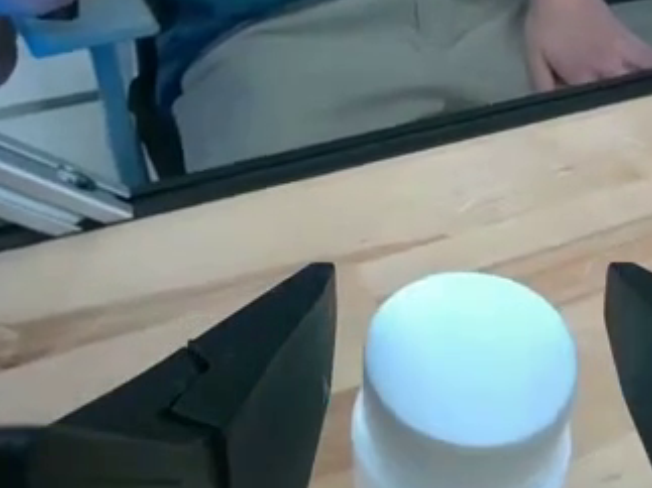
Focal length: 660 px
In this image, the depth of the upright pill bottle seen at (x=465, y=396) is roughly 10cm.
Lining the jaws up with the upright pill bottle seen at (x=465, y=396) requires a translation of 0cm left and 1cm down.
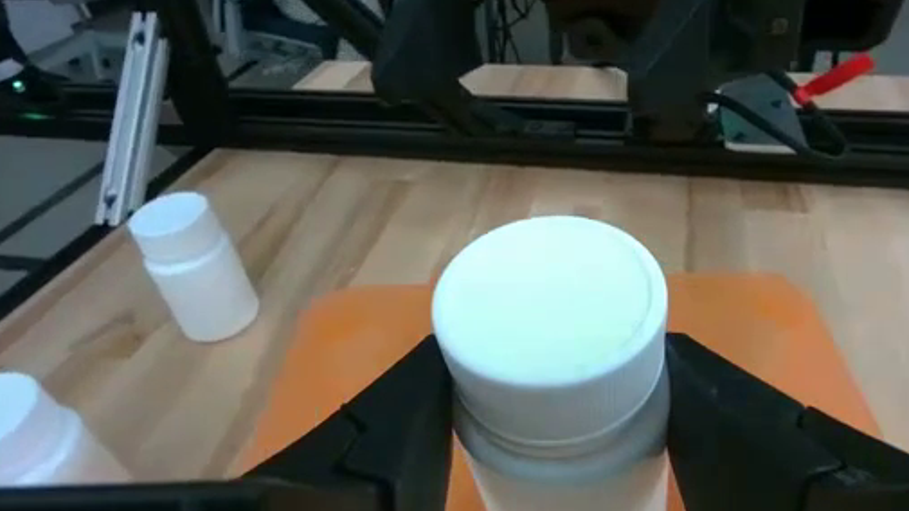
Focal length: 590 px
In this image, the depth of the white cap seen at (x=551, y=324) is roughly 10cm.
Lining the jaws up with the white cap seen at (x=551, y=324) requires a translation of 0cm left and 1cm up.
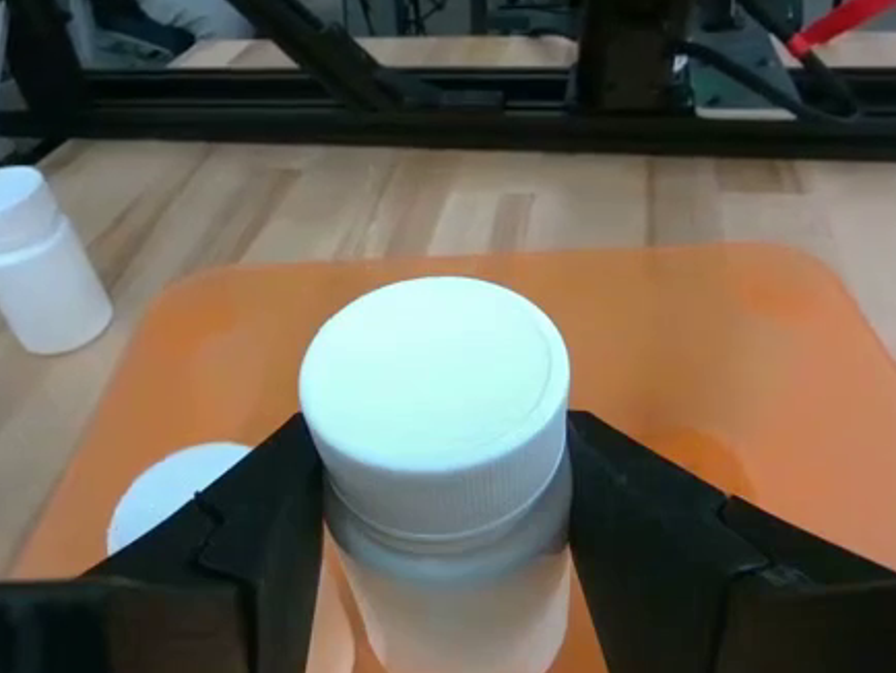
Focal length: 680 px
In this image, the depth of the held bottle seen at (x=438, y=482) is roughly 9cm.
